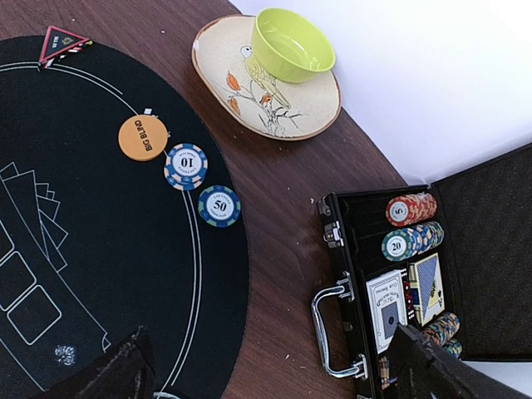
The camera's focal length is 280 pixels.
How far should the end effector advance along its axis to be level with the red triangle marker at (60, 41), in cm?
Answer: Around 20.6 centimeters forward.
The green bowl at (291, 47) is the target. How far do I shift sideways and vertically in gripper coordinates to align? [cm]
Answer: The sideways and vertical offset from the gripper's axis to the green bowl at (291, 47) is 2.6 centimeters to the right and 13.4 centimeters up.
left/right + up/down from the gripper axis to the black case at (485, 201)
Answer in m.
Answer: The in-plane displacement from the gripper axis to the black case at (485, 201) amounts to 0.299 meters to the right and 0.045 meters down.
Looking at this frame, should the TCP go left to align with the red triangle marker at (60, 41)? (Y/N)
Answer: Y
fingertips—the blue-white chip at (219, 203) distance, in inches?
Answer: My estimate: 7.1 inches.
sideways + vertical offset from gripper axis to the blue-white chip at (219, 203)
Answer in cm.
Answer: Go 5.0 centimeters to the left and 2.2 centimeters down.
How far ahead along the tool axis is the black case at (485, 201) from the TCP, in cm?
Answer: The black case at (485, 201) is 22.6 centimeters ahead.
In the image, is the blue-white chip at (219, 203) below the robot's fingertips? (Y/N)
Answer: N.
